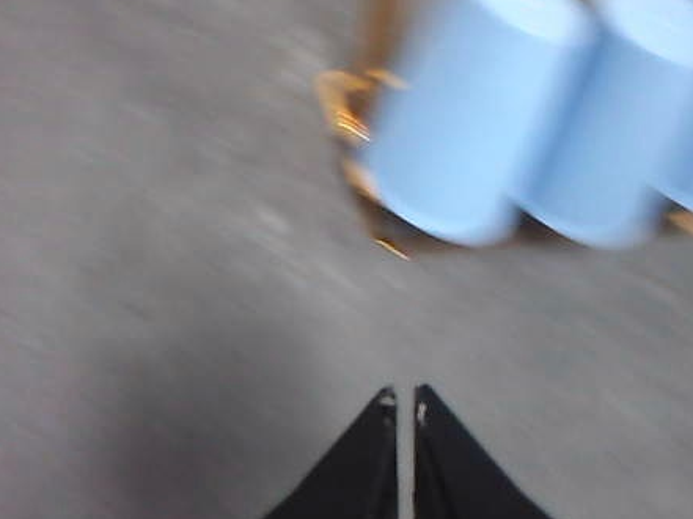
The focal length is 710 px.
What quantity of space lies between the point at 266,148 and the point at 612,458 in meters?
0.250

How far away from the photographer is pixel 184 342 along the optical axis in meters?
0.343

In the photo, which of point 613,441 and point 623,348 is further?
point 623,348

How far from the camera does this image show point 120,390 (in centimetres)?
32.5

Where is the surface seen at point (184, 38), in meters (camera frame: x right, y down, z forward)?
(-0.101, -0.138, 0.453)

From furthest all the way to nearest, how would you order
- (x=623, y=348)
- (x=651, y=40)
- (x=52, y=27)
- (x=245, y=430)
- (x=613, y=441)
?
1. (x=52, y=27)
2. (x=623, y=348)
3. (x=613, y=441)
4. (x=245, y=430)
5. (x=651, y=40)

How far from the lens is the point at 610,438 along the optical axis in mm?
352

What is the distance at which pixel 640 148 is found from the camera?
32.3 cm

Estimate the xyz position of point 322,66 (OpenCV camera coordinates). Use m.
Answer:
(-0.015, -0.125, 0.462)

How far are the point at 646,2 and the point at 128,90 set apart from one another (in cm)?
28.4

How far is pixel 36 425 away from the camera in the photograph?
0.312 meters

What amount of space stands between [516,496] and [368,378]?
26.4 centimetres

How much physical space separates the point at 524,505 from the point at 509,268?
32.5 centimetres

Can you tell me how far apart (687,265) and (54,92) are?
38.4 centimetres

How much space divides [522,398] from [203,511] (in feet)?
0.523

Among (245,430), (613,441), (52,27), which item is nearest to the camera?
(245,430)

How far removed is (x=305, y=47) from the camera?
1.540ft

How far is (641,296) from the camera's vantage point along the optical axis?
15.96 inches

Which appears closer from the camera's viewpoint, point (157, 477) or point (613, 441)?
point (157, 477)

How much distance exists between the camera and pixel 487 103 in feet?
0.959

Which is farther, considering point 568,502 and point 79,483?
point 568,502

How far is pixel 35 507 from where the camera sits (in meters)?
0.295

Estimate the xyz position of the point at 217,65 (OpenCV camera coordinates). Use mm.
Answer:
(-79, -120, 446)
